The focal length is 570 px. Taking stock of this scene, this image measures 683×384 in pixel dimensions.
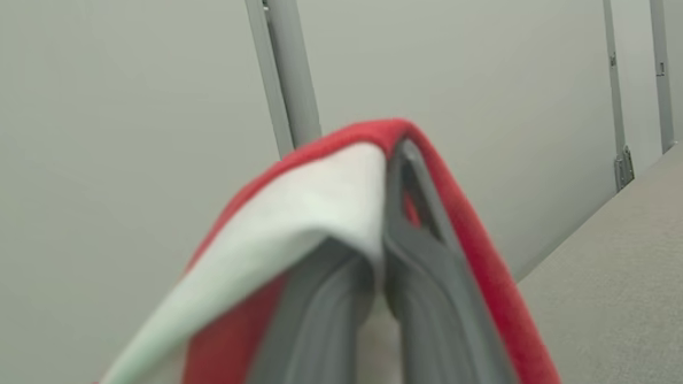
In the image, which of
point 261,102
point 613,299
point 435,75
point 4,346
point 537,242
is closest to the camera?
point 4,346

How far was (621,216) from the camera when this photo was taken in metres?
0.83

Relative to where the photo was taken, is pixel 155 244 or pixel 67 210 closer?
pixel 67 210

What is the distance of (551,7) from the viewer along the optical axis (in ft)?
3.89

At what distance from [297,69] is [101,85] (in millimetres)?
259

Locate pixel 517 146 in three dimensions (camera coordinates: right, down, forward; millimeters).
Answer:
(374, -95, 1161)

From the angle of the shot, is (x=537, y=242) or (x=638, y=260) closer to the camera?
(x=638, y=260)

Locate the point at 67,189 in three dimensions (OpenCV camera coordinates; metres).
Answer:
(-0.274, -0.005, 0.590)

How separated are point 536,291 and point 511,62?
563 millimetres

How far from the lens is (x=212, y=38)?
2.199ft

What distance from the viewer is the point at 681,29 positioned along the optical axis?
1177 millimetres

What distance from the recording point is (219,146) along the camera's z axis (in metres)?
0.70

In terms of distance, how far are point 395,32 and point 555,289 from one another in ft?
1.48

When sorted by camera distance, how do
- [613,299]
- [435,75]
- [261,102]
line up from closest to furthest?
[613,299]
[261,102]
[435,75]

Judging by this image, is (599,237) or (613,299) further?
(599,237)

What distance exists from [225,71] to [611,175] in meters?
1.20

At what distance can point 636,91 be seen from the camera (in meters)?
1.32

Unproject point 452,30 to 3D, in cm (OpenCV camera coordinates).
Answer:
(20.0, -28.8, 96.6)

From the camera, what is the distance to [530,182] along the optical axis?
47.69 inches

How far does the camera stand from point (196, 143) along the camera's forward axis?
677 mm

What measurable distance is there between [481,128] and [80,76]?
72.2 centimetres

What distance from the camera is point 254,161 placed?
733 millimetres

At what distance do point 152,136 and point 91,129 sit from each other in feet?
0.21
